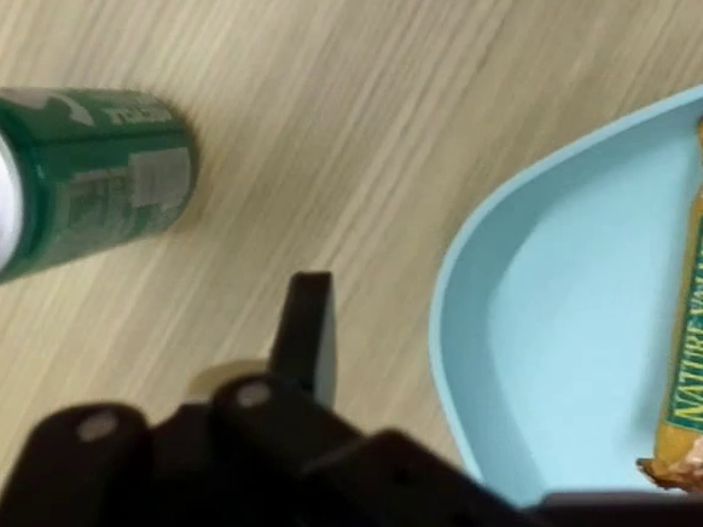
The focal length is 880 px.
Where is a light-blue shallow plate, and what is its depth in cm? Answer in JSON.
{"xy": [557, 283], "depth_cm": 30.5}
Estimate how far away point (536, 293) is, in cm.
30.6
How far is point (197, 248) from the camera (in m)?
0.337
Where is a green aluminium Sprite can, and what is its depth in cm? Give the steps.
Location: (15, 178)
Endpoints: (25, 90), (25, 273)
Apparent size = 273 − 90 = 183 px
Physical size ≈ 5.3 cm
Distance from the camera = focal length × physical size ÷ apparent size = 880 × 5.3 ÷ 183 = 25.5 cm
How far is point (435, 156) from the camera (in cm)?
31.3
